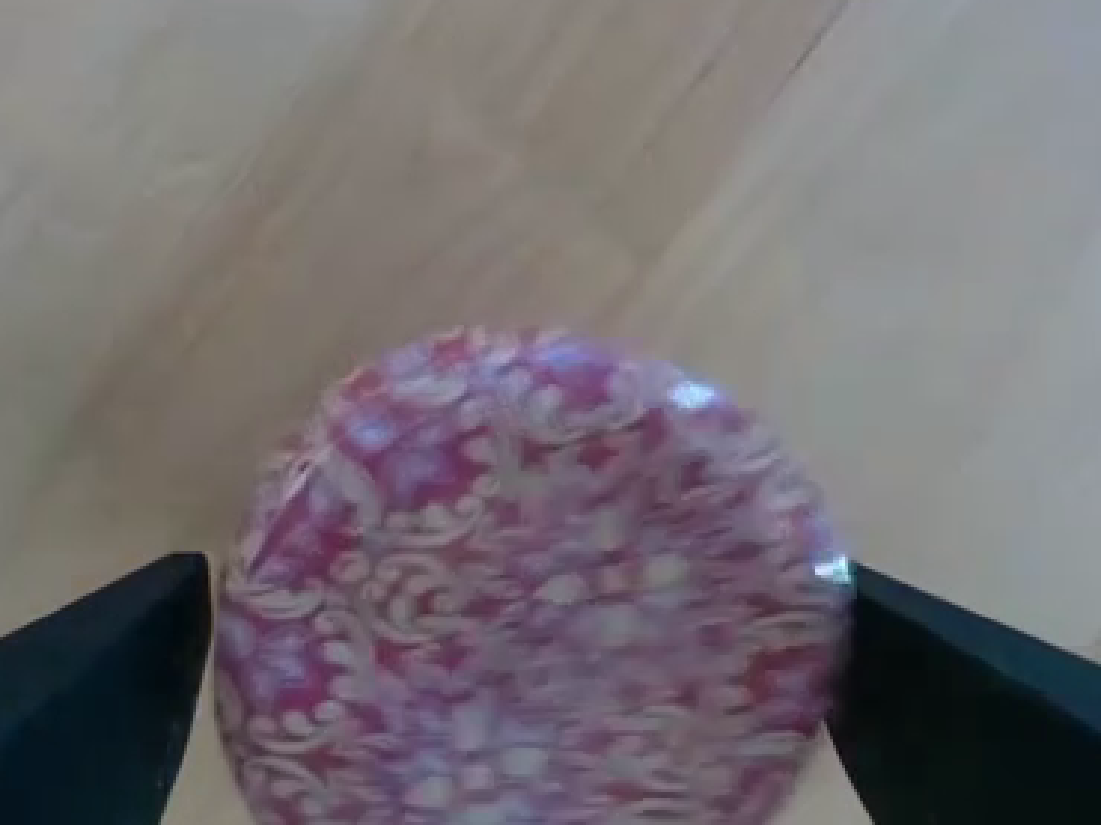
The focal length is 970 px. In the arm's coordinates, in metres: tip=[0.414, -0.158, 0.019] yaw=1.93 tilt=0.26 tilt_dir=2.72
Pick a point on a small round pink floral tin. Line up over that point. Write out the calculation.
Small round pink floral tin: pixel (531, 632)
Where the gripper would land: (502, 597)
Gap right in the picture ≈ -0.002 m
Gap up in the picture ≈ 0.003 m
Picture right, in the arm's axes = (cos(yaw), sin(yaw)) = (cos(1.93), sin(1.93)) = (-0.352, 0.936)
Picture up, in the arm's axes = (-sin(yaw), cos(yaw)) = (-0.936, -0.352)
Move = gap right × picture right + gap up × picture up = -0.002 × (-0.352, 0.936) + 0.003 × (-0.936, -0.352) = (-0.002, -0.003) m
New position = tip + move = (0.414, -0.158) + (-0.002, -0.003) = (0.412, -0.161) m
Distance to move = √((-0.002)² + (-0.003)²) = 0.004 m
Lined up already (within 0.02 m)? 0.004 < 0.02, so yes
